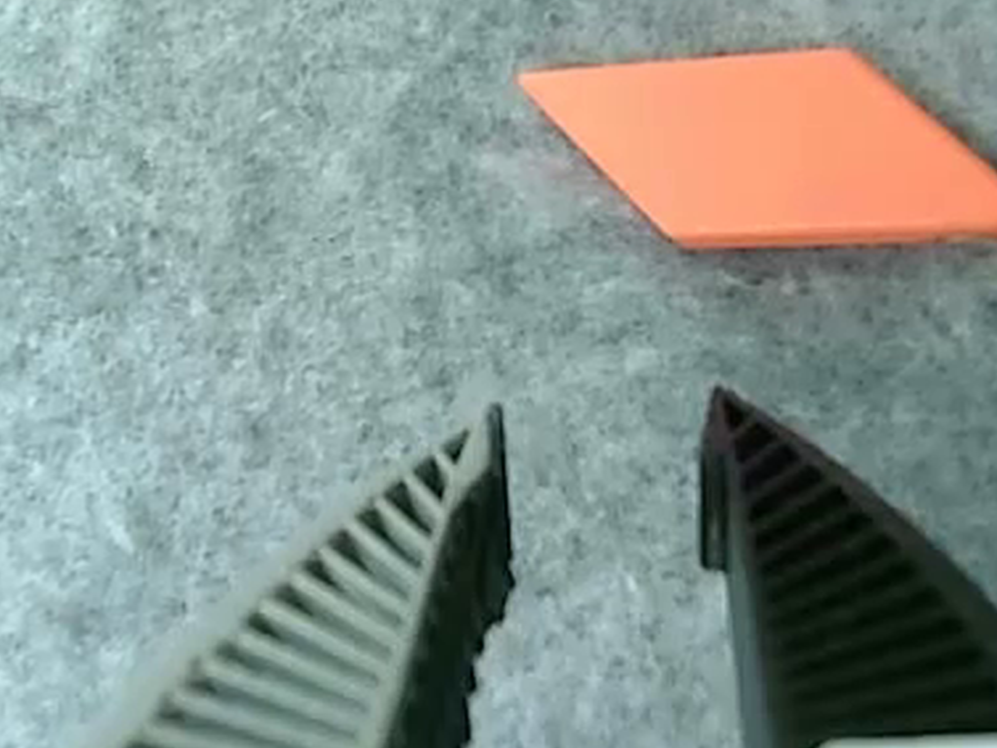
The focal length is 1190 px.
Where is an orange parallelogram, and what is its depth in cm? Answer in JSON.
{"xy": [786, 149], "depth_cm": 14.9}
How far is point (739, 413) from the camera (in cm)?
11.8
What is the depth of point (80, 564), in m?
0.18
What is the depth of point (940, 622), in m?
0.09
